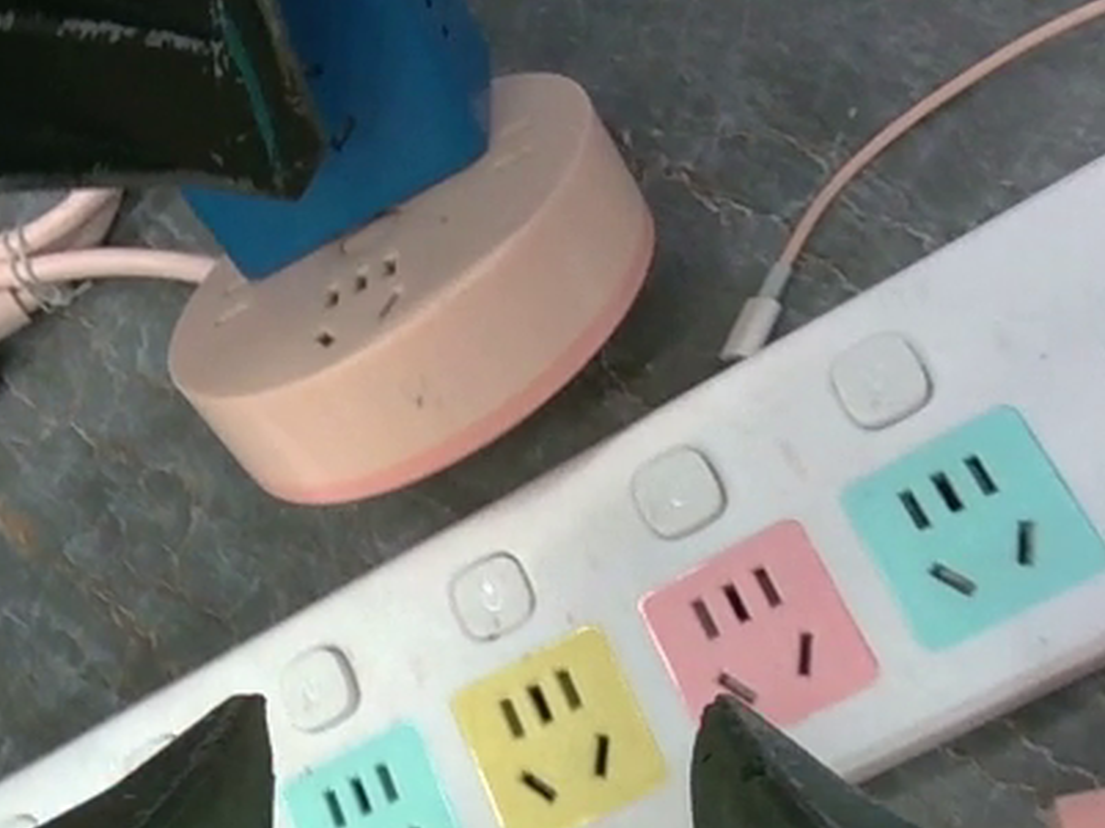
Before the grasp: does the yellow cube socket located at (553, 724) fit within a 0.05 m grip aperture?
yes
